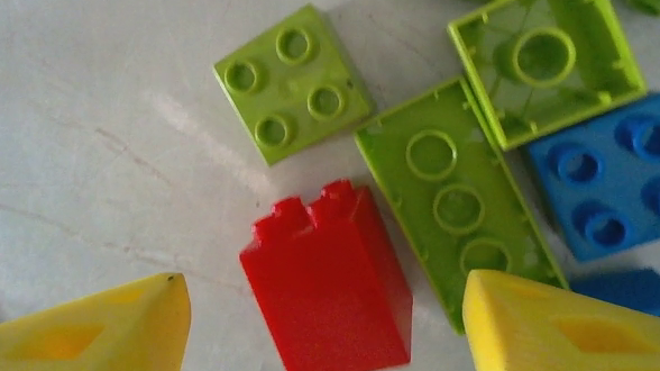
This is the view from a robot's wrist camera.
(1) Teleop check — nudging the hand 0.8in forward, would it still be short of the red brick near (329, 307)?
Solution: No
